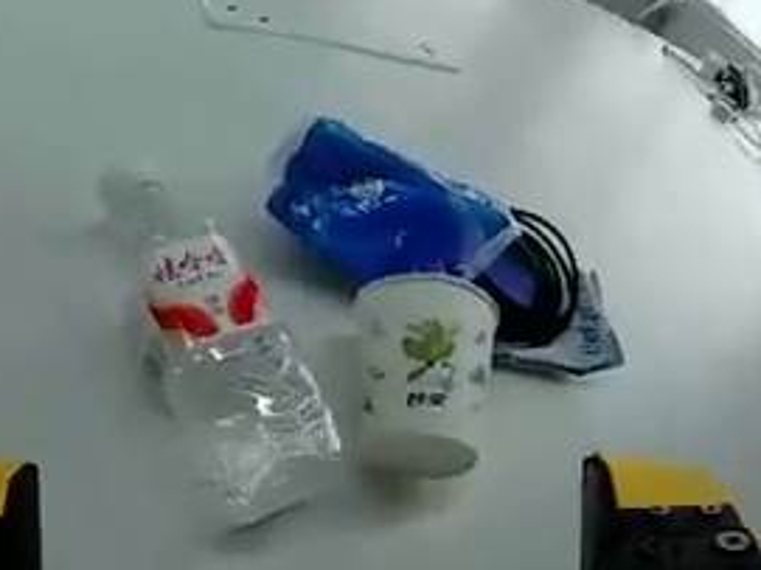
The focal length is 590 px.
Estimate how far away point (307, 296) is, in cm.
32.4
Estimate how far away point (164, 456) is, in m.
0.23
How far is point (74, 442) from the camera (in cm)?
21.7
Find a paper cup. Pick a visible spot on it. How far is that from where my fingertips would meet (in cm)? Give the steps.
Where the fingertips would meet: pixel (300, 435), depth ≈ 12.4 cm
Paper cup: pixel (422, 324), depth ≈ 25.9 cm
Ahead = object depth - fingertip depth = 25.9 - 12.4 = 13.5 cm
Right of the fingertips ≈ 5.2 cm
Down from the fingertips ≈ 0.2 cm
Distance = √(ahead² + right² + down²) = √(13.5² + 5.2² + 0.2²) = 14.5 cm
